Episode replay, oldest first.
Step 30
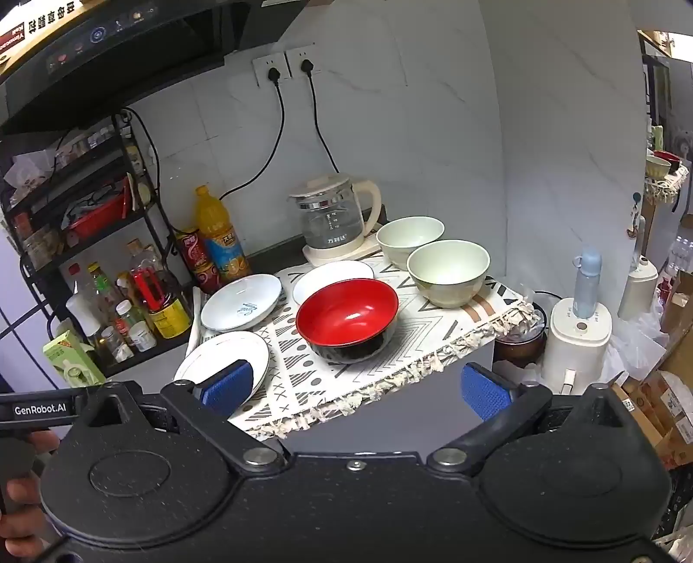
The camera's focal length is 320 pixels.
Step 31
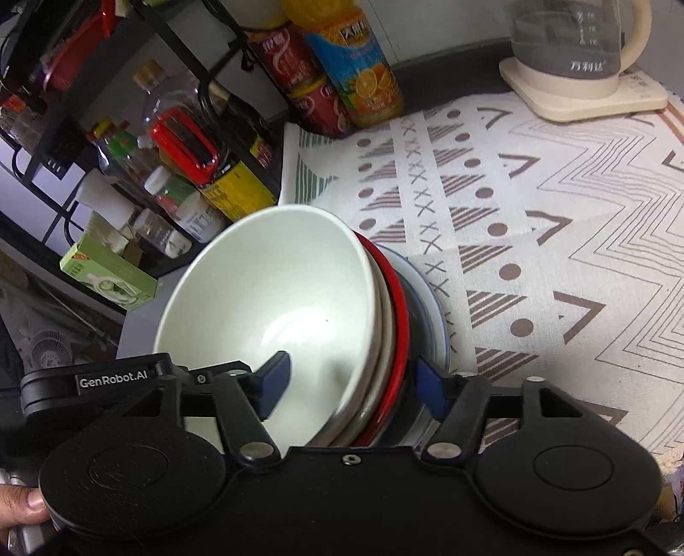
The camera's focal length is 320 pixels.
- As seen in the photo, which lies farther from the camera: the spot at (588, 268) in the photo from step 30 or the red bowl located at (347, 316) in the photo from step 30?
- the spot at (588, 268) in the photo from step 30
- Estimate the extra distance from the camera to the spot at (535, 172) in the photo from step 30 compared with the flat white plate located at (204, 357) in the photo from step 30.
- 397 millimetres
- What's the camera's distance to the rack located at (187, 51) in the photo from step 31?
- 215 millimetres
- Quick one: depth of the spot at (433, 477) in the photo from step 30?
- 51 millimetres
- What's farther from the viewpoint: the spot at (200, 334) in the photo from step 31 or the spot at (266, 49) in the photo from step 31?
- the spot at (266, 49) in the photo from step 31
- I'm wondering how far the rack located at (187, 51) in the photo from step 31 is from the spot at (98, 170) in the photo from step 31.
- 267 millimetres
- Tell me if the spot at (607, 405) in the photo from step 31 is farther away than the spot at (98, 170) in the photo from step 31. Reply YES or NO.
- NO
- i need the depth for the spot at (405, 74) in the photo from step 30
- 793 millimetres
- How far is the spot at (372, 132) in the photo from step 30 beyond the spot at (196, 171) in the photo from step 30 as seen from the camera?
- 143 millimetres
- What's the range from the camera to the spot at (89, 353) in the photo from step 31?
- 992 millimetres
